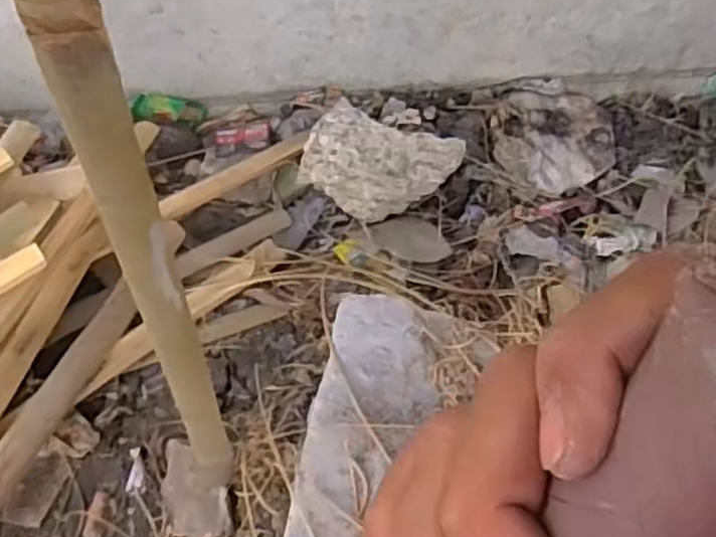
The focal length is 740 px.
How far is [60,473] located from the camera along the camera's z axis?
850 mm

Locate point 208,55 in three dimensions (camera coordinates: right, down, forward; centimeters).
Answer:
(-23.5, -33.6, 113.6)

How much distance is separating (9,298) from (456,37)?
77.5cm

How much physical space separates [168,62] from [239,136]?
16.0 centimetres

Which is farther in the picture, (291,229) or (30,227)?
(291,229)

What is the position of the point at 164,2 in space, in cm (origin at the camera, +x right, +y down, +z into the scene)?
(-28.9, -39.8, 107.0)

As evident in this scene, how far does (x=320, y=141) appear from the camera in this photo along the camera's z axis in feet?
3.566

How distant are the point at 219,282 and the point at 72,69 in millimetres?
693

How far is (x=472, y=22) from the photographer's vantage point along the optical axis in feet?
3.855

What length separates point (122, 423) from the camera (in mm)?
907

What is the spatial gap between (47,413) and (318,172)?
47.0 centimetres

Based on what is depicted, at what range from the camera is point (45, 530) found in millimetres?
816

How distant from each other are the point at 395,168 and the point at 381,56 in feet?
0.716

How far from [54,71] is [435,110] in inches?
38.07

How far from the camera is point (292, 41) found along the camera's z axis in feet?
3.720

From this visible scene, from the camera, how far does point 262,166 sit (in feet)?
3.645

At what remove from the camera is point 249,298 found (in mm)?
1000

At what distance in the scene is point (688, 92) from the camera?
4.287ft

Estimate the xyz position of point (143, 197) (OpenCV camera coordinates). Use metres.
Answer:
(-0.117, -0.040, 0.403)
